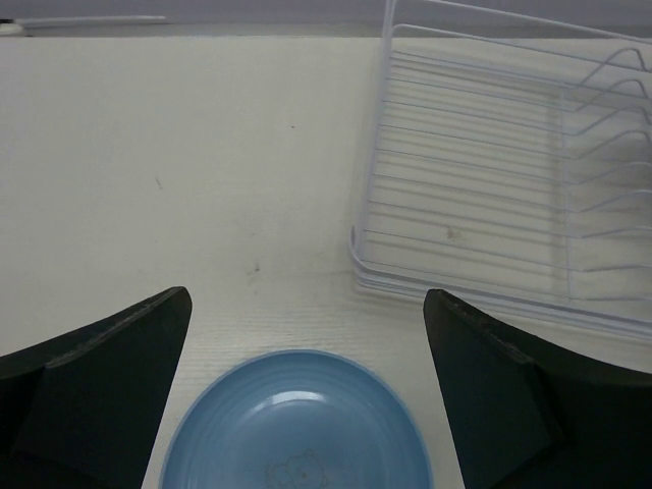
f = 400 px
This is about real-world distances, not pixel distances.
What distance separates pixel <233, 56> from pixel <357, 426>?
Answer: 408 millimetres
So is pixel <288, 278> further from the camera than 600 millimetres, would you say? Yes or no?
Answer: no
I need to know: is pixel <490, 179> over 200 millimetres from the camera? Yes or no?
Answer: yes
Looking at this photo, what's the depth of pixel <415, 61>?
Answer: 464 millimetres
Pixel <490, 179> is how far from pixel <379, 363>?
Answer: 224 millimetres
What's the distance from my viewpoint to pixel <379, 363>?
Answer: 341 millimetres
